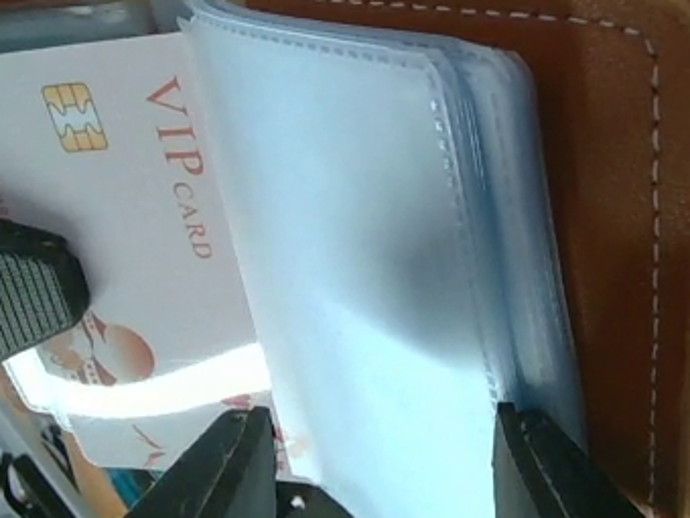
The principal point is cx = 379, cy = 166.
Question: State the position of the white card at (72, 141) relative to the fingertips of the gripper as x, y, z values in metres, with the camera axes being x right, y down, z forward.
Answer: (-0.049, -0.038, 0.029)

